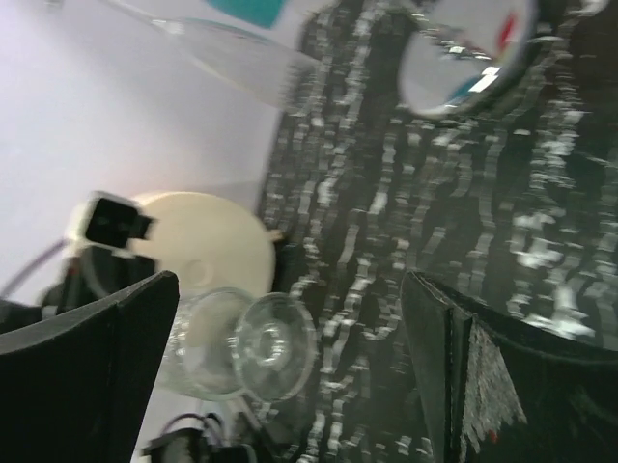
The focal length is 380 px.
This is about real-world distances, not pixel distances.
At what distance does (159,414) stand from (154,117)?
1.955 ft

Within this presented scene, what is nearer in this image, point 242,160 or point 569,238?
point 569,238

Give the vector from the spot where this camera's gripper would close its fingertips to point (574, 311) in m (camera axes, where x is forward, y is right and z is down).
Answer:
(0.092, 0.178, 0.032)

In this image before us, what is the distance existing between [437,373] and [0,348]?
0.10m

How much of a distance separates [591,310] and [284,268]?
42.9 cm

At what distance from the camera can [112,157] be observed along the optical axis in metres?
0.67

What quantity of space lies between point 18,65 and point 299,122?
17.81 inches

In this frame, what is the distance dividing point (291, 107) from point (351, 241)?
185 millimetres

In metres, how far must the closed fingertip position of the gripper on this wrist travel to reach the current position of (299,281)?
0.41

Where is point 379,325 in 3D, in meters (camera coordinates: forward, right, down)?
(0.391, 0.072, 0.093)

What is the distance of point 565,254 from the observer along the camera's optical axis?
0.830ft

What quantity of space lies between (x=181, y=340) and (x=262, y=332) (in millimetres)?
53

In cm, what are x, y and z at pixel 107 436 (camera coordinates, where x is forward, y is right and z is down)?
(9.3, -5.0, 5.0)

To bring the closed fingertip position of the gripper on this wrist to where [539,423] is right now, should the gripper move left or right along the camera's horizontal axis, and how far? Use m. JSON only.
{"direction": "right", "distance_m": 0.048}

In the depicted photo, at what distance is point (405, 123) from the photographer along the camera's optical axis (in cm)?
42.7

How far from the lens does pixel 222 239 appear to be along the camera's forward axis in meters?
0.55

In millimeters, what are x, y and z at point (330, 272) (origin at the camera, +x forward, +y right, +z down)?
(490, 27, 48)

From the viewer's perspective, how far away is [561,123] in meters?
0.28

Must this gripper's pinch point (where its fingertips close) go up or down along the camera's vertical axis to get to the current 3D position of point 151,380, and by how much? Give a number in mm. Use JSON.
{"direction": "down", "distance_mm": 30}

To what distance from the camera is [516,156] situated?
0.984ft

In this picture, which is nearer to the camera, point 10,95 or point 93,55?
point 10,95

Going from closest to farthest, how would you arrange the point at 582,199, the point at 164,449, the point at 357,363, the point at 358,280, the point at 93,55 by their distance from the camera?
the point at 582,199, the point at 357,363, the point at 358,280, the point at 164,449, the point at 93,55

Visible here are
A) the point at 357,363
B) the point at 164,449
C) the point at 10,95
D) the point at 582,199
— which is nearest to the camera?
the point at 582,199

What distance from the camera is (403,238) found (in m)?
0.39

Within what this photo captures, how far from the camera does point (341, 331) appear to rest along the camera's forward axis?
17.45 inches

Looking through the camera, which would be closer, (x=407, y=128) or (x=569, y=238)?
(x=569, y=238)

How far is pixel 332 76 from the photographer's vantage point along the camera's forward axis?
60.7 cm
